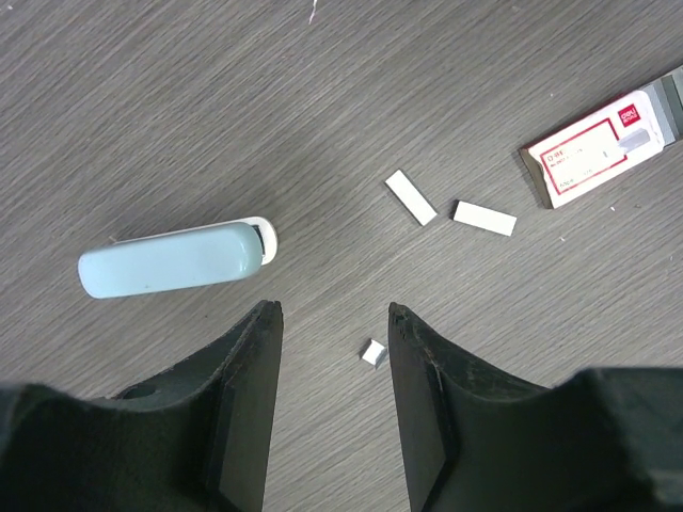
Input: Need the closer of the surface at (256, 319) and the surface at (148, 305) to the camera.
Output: The surface at (256, 319) is nearer the lens.
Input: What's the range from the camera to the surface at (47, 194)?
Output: The camera is 25.5 cm from the surface at (47, 194).
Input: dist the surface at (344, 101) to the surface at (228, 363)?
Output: I'd say 19.5 cm.
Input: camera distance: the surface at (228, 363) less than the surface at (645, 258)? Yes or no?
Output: yes
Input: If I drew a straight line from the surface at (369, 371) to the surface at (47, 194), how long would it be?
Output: approx 23.0 cm
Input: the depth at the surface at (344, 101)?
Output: It's 24.5 cm away.
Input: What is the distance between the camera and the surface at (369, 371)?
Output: It's about 27.1 cm away.
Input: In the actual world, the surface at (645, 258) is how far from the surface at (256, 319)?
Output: Close to 25.3 cm.
